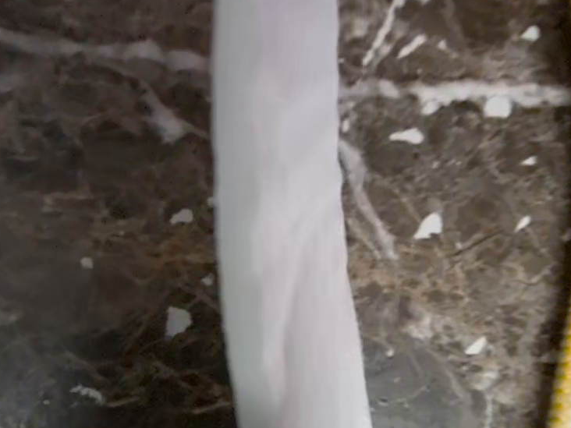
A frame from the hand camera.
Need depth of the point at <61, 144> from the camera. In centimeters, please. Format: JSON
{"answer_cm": 12.0}

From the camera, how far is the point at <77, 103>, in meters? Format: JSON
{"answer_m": 0.121}

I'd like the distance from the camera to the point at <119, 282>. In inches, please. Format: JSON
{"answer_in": 4.8}

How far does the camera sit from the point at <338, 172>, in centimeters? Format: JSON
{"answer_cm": 13.2}

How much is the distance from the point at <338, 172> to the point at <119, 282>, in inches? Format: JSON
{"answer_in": 2.3}

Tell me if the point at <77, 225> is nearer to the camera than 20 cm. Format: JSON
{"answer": true}

